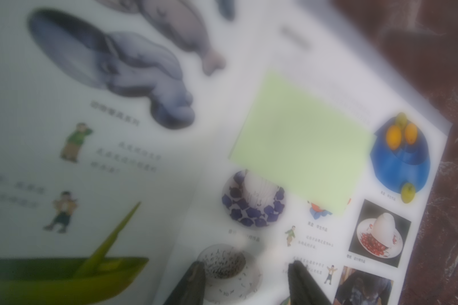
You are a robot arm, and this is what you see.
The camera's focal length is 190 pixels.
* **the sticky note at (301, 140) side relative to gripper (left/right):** right
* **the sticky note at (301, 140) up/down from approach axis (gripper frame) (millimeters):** 47 up
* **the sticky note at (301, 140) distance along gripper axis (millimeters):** 43
